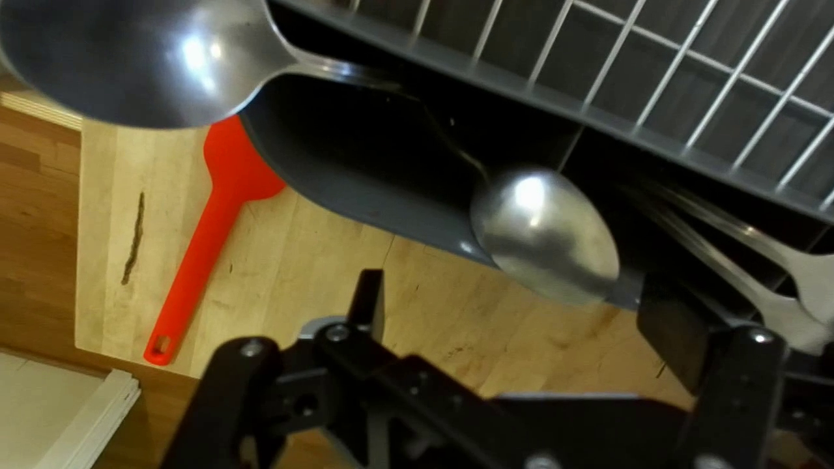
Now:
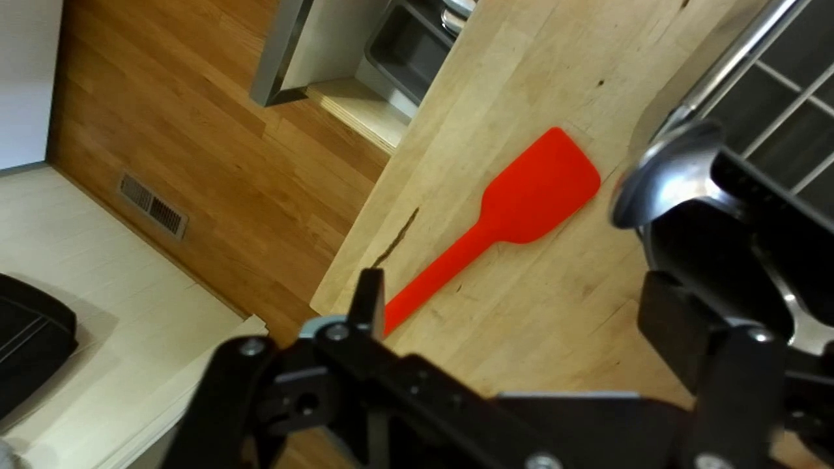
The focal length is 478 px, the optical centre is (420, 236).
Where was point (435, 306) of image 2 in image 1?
[215, 296]
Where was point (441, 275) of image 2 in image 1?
[203, 260]
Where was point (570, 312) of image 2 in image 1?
[352, 253]
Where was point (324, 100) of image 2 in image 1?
[4, 97]
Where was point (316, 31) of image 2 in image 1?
out of view
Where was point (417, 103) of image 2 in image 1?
hidden
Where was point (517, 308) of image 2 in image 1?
[300, 267]
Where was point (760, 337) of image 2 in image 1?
on the gripper
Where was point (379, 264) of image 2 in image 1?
[133, 272]
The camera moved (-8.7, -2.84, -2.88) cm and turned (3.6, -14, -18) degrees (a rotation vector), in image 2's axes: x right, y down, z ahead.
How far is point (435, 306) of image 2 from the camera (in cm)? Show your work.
Match in image 1: (215, 296)
Lens distortion: small
Without the rotation = (215, 296) rotated by (-3.6, 14, 18) degrees = (328, 276)
Parallax in x = 328 - 435 = -107 px
Pixels from centre = 328 - 420 = -92 px
Depth = (focal length * move right - pixels from centre * move ahead) / parallax = (478 * (-8.7) - (-92) * (-2.88)) / (-107) = (-4158.6 - 264.96) / (-107) = -4423.56 / (-107) = 41.3 cm
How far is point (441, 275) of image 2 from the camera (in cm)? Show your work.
Match in image 1: (203, 260)
Lens distortion: small
Without the rotation = (203, 260) rotated by (-3.6, 14, 18) degrees = (329, 241)
Parallax in x = 329 - 441 = -112 px
Pixels from centre = 329 - 420 = -91 px
Depth = (focal length * move right - pixels from centre * move ahead) / parallax = (478 * (-8.7) - (-91) * (-2.88)) / (-112) = (-4158.6 - 262.08) / (-112) = -4420.68 / (-112) = 39.5 cm
